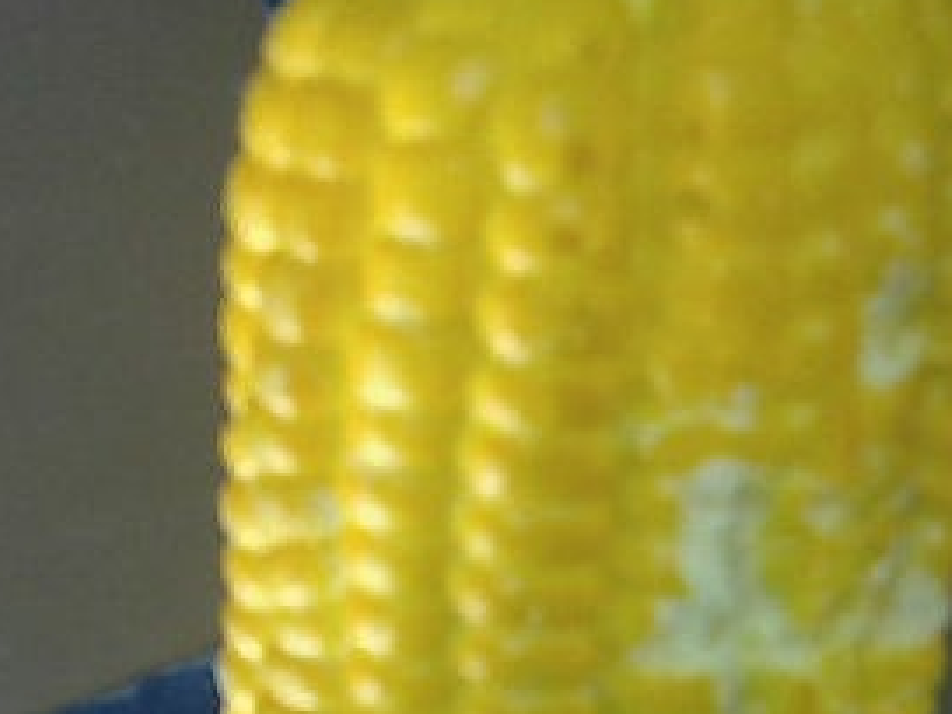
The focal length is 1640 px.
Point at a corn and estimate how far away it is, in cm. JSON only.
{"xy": [621, 208], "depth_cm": 9.6}
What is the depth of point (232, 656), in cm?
11.7
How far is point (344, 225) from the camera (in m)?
0.100
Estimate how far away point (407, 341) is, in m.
0.100
